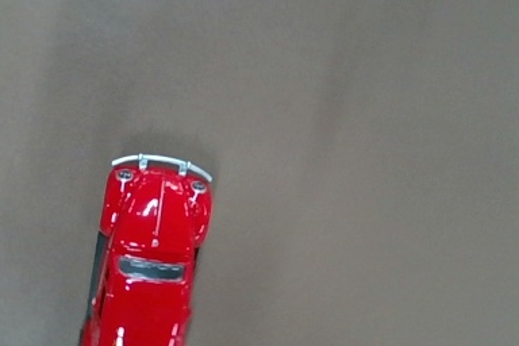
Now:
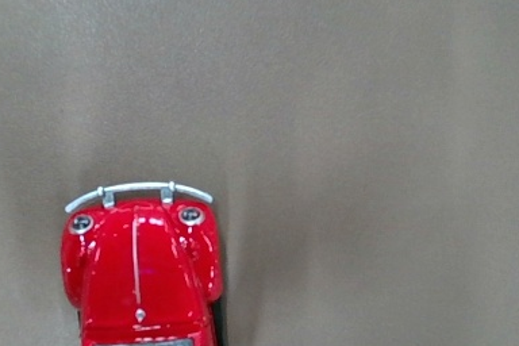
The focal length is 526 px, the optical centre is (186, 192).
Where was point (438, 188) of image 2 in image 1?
[361, 230]
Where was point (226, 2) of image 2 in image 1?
[271, 75]
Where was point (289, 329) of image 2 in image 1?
[247, 296]
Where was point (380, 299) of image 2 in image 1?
[307, 290]
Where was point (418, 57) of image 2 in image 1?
[372, 146]
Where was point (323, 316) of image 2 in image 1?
[270, 293]
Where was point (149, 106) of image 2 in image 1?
[203, 126]
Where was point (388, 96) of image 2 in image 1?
[349, 165]
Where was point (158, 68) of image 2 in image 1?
[216, 103]
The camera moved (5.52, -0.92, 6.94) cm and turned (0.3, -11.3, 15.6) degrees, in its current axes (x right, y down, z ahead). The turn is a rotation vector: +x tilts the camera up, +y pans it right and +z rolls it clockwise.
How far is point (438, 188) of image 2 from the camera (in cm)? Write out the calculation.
Match in image 1: (361, 230)
Lens distortion: small
With the camera's turn undone = (361, 230) rotated by (-0.3, 11.3, -15.6) degrees = (490, 168)
Shift in x = 490 - 438 = 52 px
Pixels from centre = 490 - 186 = 304 px
Depth = (focal length · move right - pixels from centre · move ahead) / shift = (526 · 5.52 - 304 · 6.94) / 52 = (2903.52 - 2109.76) / 52 = 793.76 / 52 = 15.3 cm
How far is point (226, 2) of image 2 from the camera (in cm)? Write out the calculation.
Match in image 1: (271, 75)
Lens distortion: small
With the camera's turn undone = (271, 75) rotated by (-0.3, 11.3, -15.6) degrees = (344, 39)
Shift in x = 344 - 226 = 118 px
Pixels from centre = 344 - 186 = 158 px
Depth = (focal length · move right - pixels from centre · move ahead) / shift = (526 · 5.52 - 158 · 6.94) / 118 = (2903.52 - 1096.52) / 118 = 1807 / 118 = 15.3 cm
